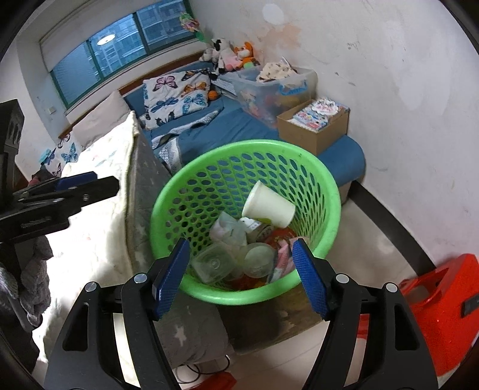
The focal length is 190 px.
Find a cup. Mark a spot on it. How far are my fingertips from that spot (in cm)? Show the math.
Where the fingertips would meet: at (242, 244), depth ≈ 12.9 cm
Cup: at (263, 203), depth ≈ 33.1 cm
Ahead = object depth − fingertip depth = 33.1 − 12.9 = 20.2 cm
Right of the fingertips ≈ 4.0 cm
Down from the fingertips ≈ -1.8 cm
Distance = √(ahead² + right² + down²) = √(20.2² + 4.0² + (-1.8)²) = 20.7 cm
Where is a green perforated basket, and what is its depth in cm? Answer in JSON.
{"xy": [217, 182], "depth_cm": 36.5}
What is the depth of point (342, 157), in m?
0.639
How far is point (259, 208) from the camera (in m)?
0.333
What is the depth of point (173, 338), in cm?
15.1
